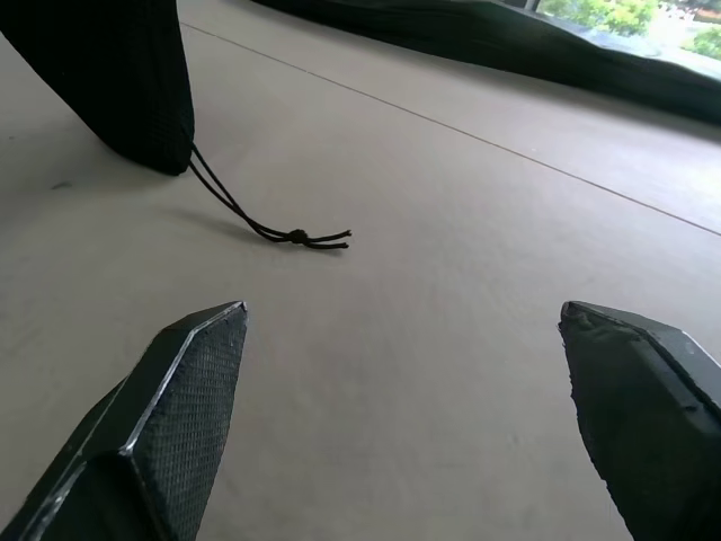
<question>I'm trying to figure out if pixel (393, 185) or pixel (381, 347) is closer to the camera. Which?</question>
<answer>pixel (381, 347)</answer>
<question>I'm trying to figure out if pixel (157, 203) or pixel (442, 508) is closer to the camera. Which?</question>
<answer>pixel (442, 508)</answer>
<question>I'm trying to figure out if pixel (560, 102) or pixel (427, 249) is closer to the camera. Which?</question>
<answer>pixel (427, 249)</answer>
<question>How far is pixel (553, 260) from where the picture was taken in cm? Roughly is fine. Write numbers in words.</question>
<answer>twenty-four centimetres</answer>
